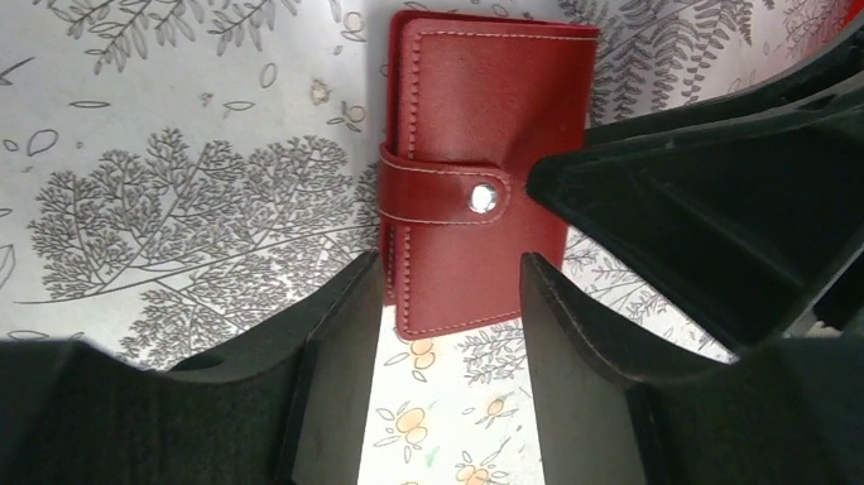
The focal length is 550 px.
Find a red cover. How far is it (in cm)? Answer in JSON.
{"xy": [490, 75], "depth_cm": 16.5}
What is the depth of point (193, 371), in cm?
6.7
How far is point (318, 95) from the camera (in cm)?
16.8
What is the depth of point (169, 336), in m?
0.171
